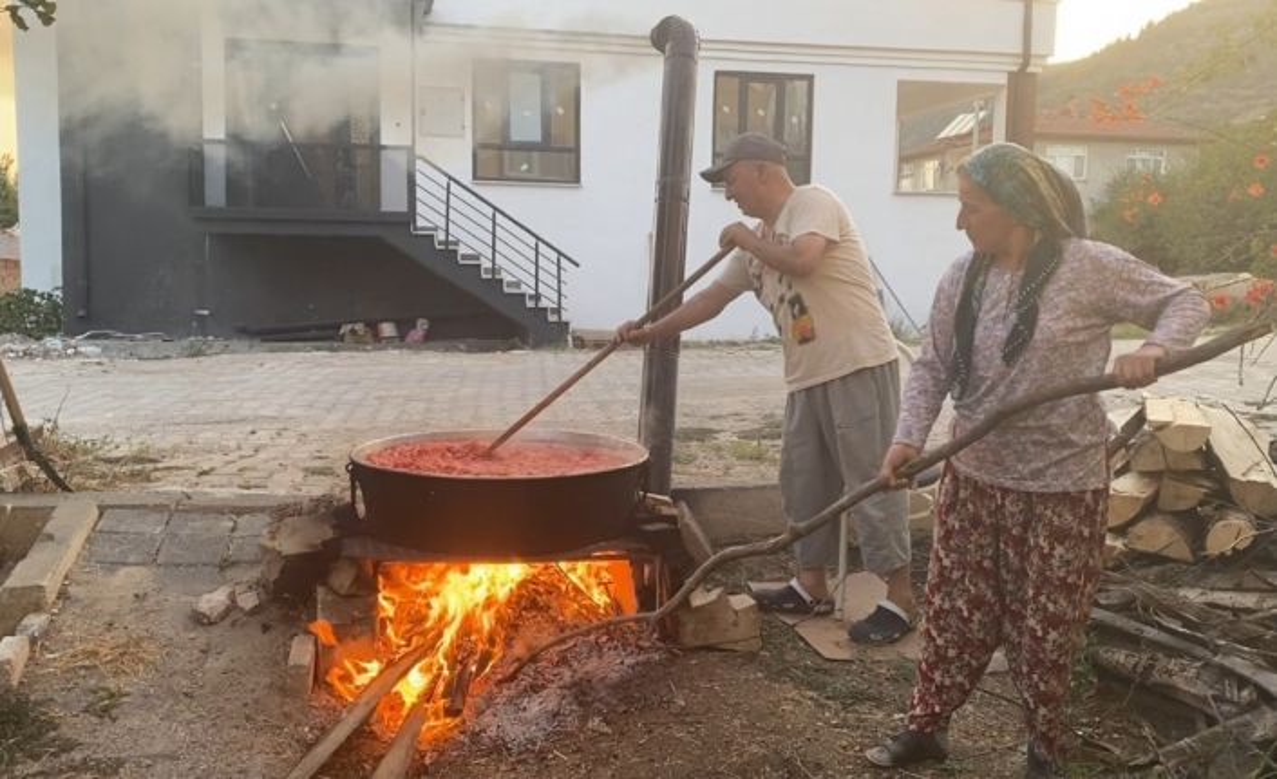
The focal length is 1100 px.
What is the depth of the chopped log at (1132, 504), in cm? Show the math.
Edges: (1128, 472), (1128, 524)
Real size ≈ 21.9 cm
Apparent size = 524 - 472 = 52 px
Depth = focal length · real size / apparent size = 1100 · 21.9 / 52 = 463.3 cm
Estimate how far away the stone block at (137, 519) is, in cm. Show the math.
Edges: (99, 520), (166, 522)
Real size ≈ 29.0 cm
Apparent size = √((166 - 99)² + (522 - 520)²) = 67 px
Depth = focal length · real size / apparent size = 1100 · 29.0 / 67 = 476.1 cm
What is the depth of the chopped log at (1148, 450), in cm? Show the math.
Edges: (1148, 432), (1148, 473)
Real size ≈ 17.2 cm
Apparent size = 473 - 432 = 41 px
Depth = focal length · real size / apparent size = 1100 · 17.2 / 41 = 461.5 cm
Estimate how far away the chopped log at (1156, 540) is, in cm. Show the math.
Edges: (1125, 536), (1196, 548)
Real size ≈ 29.8 cm
Apparent size = √((1196 - 1125)² + (548 - 536)²) = 72 px
Depth = focal length · real size / apparent size = 1100 · 29.8 / 72 = 455.3 cm
